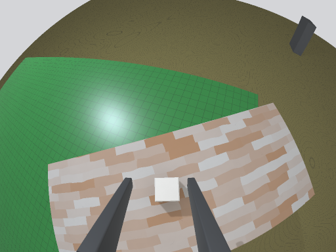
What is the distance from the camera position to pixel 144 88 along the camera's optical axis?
1.242 ft

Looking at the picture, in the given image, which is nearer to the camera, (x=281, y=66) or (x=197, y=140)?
(x=197, y=140)

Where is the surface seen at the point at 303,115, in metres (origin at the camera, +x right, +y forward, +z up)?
(1.402, 1.144, 0.112)

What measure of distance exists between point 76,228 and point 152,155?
23.2cm

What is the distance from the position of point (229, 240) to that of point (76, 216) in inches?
12.00

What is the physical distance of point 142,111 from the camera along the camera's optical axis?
0.346 m

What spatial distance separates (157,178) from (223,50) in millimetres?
1810

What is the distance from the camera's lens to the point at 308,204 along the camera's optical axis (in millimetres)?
765

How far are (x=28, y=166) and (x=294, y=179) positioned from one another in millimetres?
676

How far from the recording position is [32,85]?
44.3cm

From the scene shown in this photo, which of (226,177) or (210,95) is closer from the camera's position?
(226,177)

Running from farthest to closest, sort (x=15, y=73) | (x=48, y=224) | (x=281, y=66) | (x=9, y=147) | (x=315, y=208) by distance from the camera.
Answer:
1. (x=281, y=66)
2. (x=315, y=208)
3. (x=15, y=73)
4. (x=9, y=147)
5. (x=48, y=224)

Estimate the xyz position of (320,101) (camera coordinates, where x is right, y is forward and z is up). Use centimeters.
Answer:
(190.1, 121.2, 29.9)

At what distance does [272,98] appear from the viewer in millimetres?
1248

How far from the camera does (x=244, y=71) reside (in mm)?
1418

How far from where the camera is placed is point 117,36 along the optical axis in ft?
6.133

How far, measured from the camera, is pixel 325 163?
88.9 centimetres

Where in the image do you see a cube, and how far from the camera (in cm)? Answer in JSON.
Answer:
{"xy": [166, 189], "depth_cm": 22.9}
